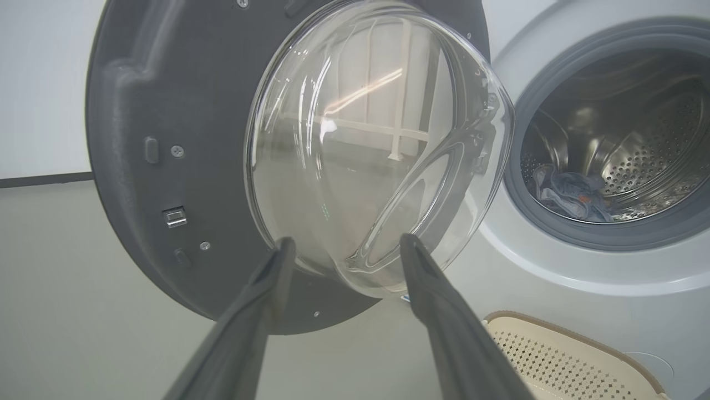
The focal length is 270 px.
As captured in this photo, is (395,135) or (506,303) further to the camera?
(506,303)

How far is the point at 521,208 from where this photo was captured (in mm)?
496

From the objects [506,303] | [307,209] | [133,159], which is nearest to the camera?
[133,159]

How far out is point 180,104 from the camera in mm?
170

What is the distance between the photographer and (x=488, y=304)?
0.582 meters

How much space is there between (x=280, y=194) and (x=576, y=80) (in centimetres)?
47.1

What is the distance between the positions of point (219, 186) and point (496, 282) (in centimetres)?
55.3

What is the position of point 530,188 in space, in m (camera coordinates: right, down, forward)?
(0.324, -0.046, 0.487)

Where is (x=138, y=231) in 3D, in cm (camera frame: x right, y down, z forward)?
(-15.2, 1.3, 18.6)

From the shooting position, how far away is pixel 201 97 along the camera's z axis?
176mm

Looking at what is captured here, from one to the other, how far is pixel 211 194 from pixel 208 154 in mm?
31

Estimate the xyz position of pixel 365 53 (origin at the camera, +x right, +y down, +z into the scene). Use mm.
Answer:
(10, -132, 218)

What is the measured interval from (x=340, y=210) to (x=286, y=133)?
0.079m

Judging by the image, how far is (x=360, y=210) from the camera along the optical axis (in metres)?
0.250

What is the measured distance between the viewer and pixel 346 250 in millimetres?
253

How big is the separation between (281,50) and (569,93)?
1.463ft

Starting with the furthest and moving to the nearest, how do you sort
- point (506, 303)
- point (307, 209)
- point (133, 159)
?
point (506, 303) → point (307, 209) → point (133, 159)

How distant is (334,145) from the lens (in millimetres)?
224

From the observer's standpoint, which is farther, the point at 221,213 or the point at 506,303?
the point at 506,303

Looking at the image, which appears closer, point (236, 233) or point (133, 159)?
point (133, 159)

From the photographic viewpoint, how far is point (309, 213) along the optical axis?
23.2cm

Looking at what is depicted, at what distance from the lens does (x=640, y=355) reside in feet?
1.437

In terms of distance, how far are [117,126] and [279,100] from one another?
0.103 m
